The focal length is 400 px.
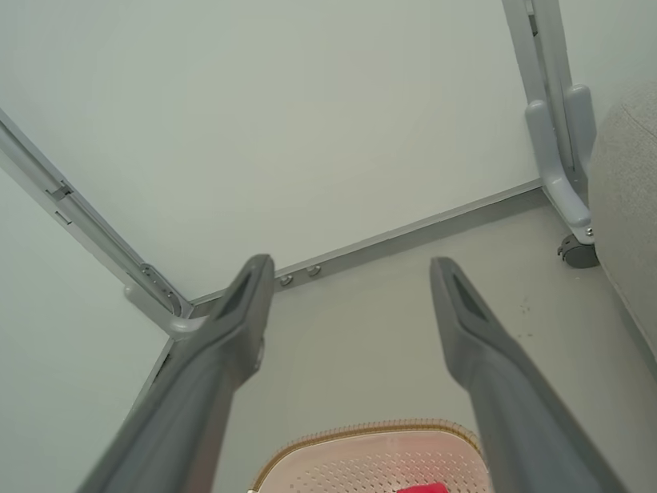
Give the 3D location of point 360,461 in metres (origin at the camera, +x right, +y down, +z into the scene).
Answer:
(0.040, 0.266, 0.488)

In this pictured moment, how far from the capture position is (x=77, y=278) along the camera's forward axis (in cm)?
80.6

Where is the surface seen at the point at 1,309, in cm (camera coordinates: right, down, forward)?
(-55.9, 10.8, 66.9)

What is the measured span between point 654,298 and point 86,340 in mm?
903

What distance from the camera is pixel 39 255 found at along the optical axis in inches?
29.59

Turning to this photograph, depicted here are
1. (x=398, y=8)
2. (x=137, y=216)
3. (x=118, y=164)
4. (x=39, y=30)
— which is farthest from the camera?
(x=137, y=216)

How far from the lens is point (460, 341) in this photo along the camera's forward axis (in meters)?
0.085

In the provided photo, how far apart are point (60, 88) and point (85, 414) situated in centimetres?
62.9

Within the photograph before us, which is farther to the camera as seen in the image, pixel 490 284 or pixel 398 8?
pixel 490 284

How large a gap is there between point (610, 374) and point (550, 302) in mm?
146

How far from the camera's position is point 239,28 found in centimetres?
65.6

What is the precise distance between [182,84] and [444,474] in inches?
29.47

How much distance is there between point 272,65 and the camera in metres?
0.685

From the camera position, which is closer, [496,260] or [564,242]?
[564,242]

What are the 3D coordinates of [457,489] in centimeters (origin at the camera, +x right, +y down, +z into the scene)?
(15.1, 28.4, 45.7)

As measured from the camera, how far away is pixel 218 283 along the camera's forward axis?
1.031 m

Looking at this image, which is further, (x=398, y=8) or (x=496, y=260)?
(x=496, y=260)

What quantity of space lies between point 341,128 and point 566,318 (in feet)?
1.647

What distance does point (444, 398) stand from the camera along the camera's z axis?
600mm

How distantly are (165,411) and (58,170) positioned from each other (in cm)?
100.5

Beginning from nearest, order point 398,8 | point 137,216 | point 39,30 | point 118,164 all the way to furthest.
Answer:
point 398,8 < point 39,30 < point 118,164 < point 137,216

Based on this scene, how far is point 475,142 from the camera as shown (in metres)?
0.726

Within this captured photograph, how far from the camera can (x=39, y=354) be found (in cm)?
70.3
